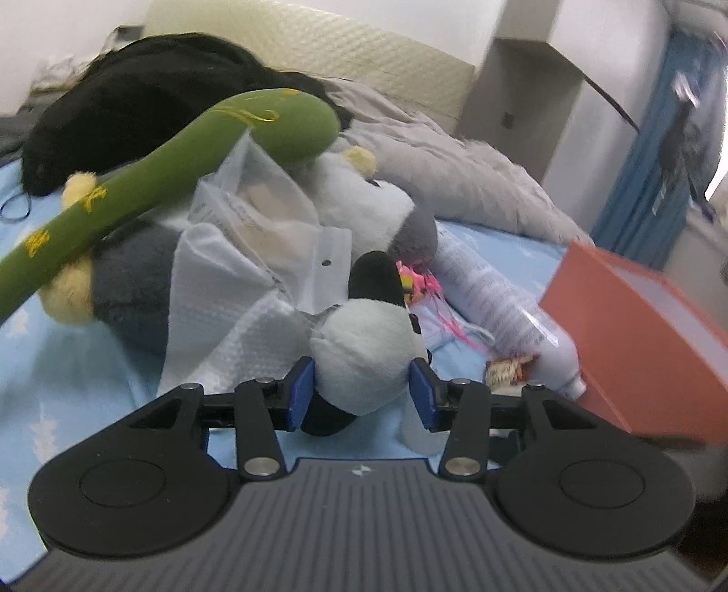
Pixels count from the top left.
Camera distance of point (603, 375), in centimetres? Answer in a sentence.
Point (603, 375) sits 24.8 centimetres from the camera.

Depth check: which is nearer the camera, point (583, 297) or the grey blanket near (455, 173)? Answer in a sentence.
Of point (583, 297) and the grey blanket near (455, 173), the one in front from the camera's view is point (583, 297).

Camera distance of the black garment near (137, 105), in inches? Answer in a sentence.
The black garment near (137, 105) has a depth from the camera of 11.5 inches.

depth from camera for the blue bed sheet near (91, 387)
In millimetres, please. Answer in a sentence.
The blue bed sheet near (91, 387) sits 143 millimetres from the camera.

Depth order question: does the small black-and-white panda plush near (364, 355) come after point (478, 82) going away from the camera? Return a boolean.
false

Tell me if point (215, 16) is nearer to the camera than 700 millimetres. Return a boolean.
false

